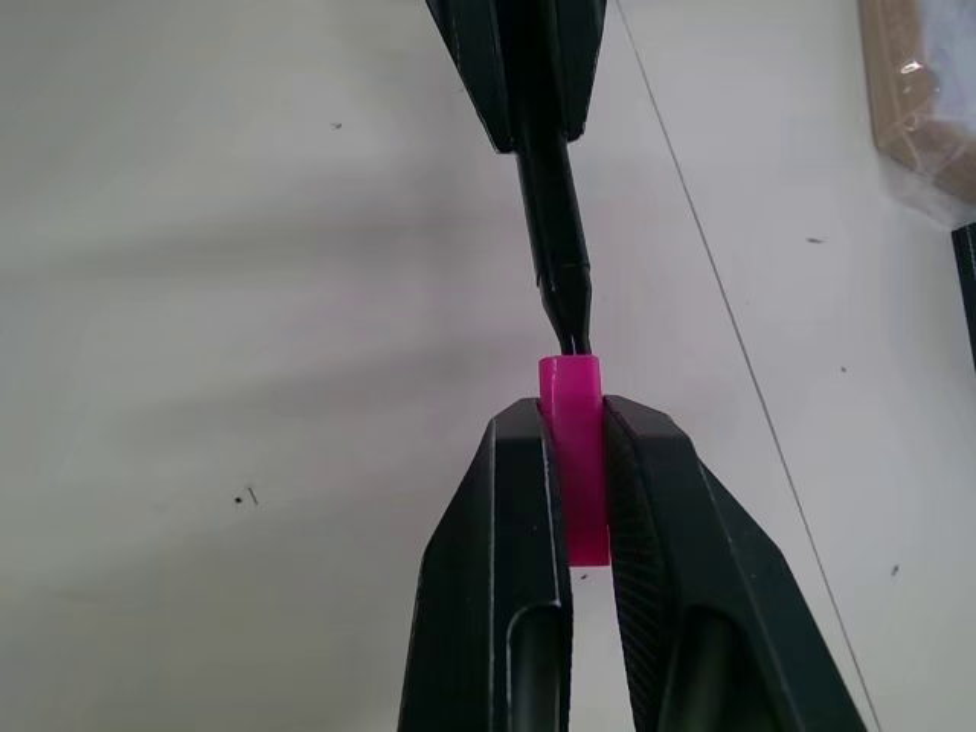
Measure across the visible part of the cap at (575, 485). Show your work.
Actual span ≈ 3.2 cm
Edge pixels: (569, 356), (580, 566)
Apparent span = √((580 - 569)² + (566 - 356)²) = 210 px
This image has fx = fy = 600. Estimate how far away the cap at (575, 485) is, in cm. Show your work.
Depth = focal length × actual span / apparent span = 600 × 3.2 / 210 = 9.1 cm
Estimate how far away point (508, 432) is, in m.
0.080
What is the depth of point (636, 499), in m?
0.071
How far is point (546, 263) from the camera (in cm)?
10.7
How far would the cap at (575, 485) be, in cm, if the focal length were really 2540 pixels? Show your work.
Depth = focal length × actual span / apparent span = 2540 × 3.2 / 210 = 38.7 cm
